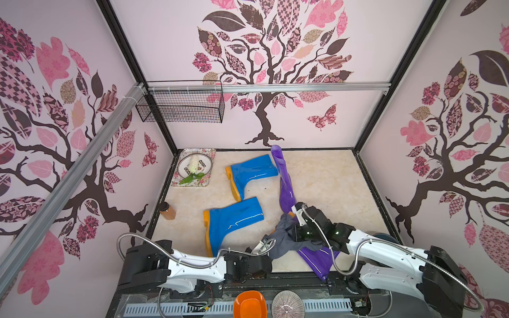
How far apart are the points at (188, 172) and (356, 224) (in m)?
0.924
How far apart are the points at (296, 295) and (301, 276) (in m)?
0.107
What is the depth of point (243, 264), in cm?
61.5
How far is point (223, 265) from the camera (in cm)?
55.8
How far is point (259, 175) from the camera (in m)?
1.057
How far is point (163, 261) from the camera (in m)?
0.466
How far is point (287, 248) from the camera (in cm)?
75.6
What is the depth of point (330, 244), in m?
0.591
